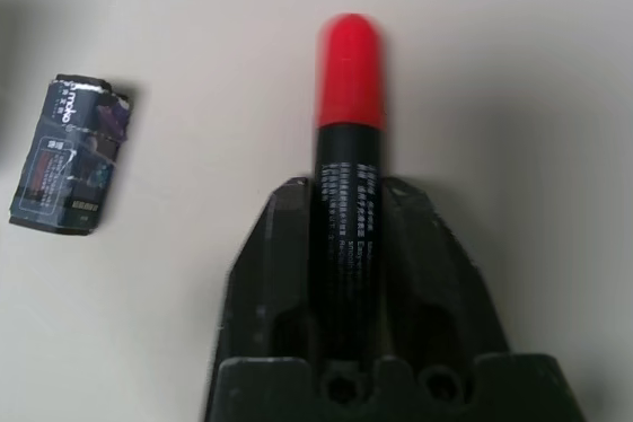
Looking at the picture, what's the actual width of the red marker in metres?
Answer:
0.016 metres
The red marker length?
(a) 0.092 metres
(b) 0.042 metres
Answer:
a
